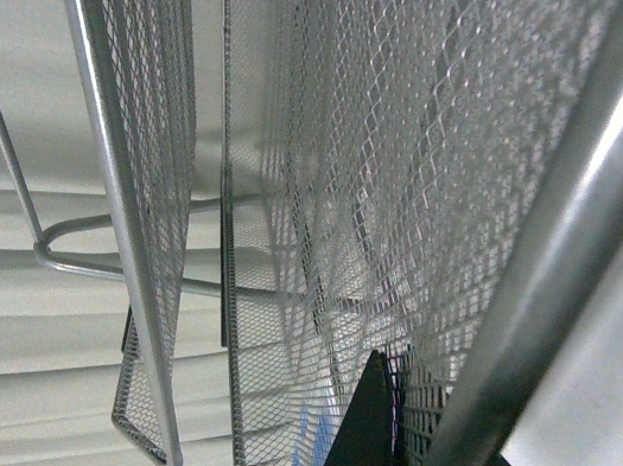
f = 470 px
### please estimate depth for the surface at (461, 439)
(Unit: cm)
Around 6.8 cm

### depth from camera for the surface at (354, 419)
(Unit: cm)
Around 7.4 cm

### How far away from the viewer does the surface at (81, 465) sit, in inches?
Around 28.3 in

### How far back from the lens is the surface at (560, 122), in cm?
Around 10.1 cm

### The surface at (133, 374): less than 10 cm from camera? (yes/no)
No

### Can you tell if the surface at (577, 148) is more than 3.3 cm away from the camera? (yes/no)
Yes

